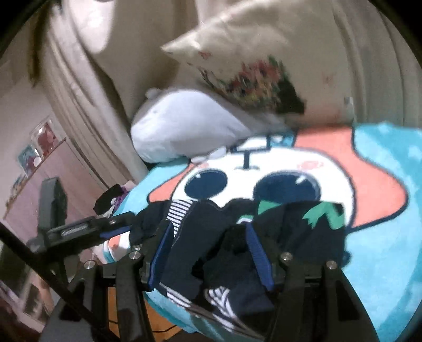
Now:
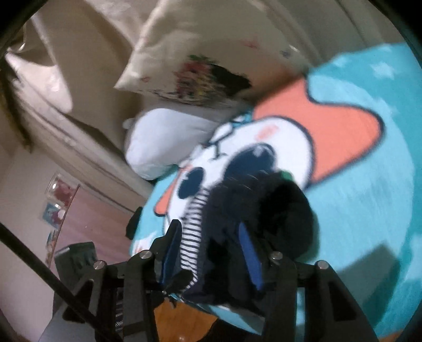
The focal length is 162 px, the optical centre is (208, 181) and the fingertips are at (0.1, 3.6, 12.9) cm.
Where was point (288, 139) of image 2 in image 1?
[332, 179]
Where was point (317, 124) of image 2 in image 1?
[359, 175]
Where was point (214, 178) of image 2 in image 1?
[239, 189]
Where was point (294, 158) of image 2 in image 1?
[337, 199]
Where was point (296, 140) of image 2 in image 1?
[339, 182]
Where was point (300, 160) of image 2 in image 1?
[343, 203]
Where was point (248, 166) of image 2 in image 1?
[290, 191]
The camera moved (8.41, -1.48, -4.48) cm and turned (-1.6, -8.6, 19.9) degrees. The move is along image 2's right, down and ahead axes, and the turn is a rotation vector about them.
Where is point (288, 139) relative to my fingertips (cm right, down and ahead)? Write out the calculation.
In image 1: (332, 179)
Lens distortion: too large to triangulate
Depth ≈ 19.8 cm
Right of the camera ≈ 11.0 cm
Down from the camera ≈ -5.8 cm
Offset = (right, down, depth) − fingertips = (11.0, -5.8, 19.8) − (0.1, 3.6, 12.9) = (10.9, -9.4, 6.9) cm
Between the fingers? no
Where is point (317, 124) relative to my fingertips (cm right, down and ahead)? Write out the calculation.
In image 1: (359, 175)
Lens distortion: too large to triangulate
Depth ≈ 16.8 cm
Right of the camera ≈ 14.3 cm
Down from the camera ≈ -7.6 cm
Offset = (right, down, depth) − fingertips = (14.3, -7.6, 16.8) − (0.1, 3.6, 12.9) = (14.2, -11.2, 3.9) cm
Between the fingers? no
